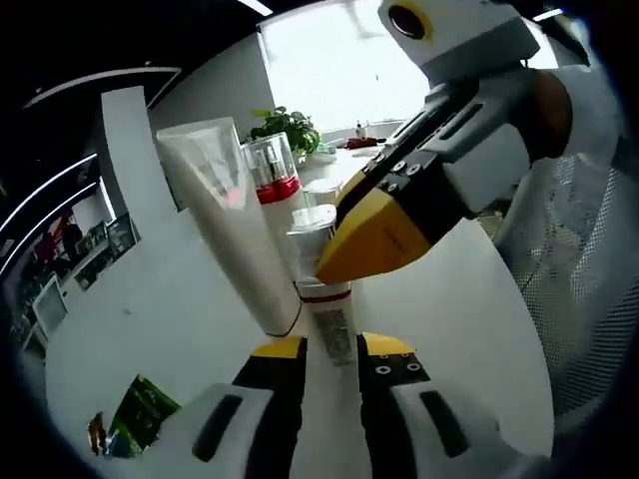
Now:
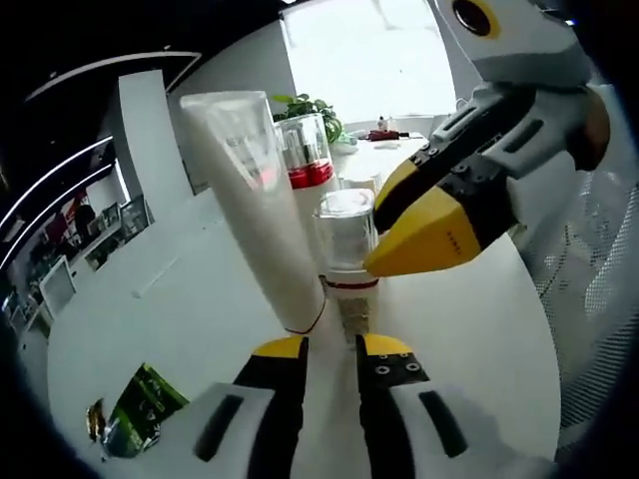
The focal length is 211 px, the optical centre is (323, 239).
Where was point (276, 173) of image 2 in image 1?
[243, 192]
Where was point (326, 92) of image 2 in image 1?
[305, 103]
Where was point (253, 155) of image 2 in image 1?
[220, 178]
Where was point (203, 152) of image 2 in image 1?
[178, 178]
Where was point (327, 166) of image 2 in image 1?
[294, 180]
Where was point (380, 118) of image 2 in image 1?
[358, 125]
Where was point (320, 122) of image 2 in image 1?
[286, 140]
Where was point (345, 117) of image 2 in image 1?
[324, 126]
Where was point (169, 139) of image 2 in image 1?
[151, 155]
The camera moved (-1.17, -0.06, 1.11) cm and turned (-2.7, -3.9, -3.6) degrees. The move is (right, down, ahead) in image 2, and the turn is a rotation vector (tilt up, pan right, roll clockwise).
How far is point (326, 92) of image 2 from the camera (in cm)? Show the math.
Same point in image 1: (305, 103)
Lens distortion: too large to triangulate
Depth by eye ≈ 200.3 cm
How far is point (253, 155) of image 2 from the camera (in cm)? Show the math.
Same point in image 1: (220, 178)
Lens distortion: too large to triangulate
Depth by eye ≈ 9.2 cm
